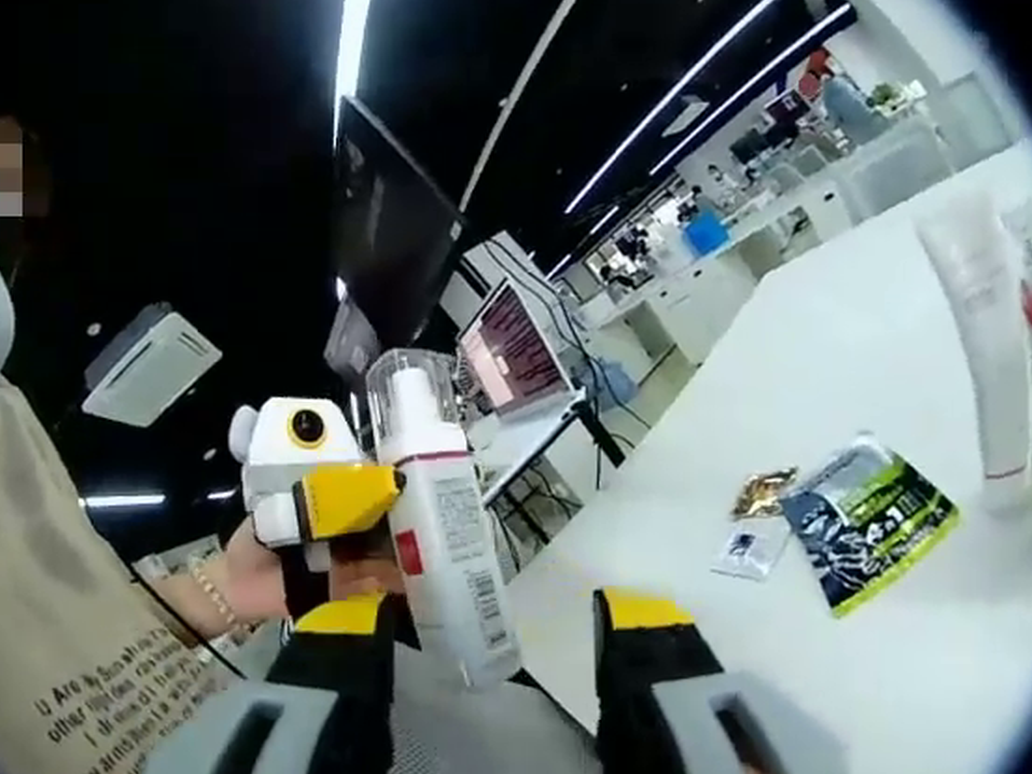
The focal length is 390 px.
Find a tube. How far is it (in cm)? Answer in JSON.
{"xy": [445, 547], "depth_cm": 11.7}
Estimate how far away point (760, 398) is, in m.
0.46
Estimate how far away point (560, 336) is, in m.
4.19
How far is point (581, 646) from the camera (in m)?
0.33
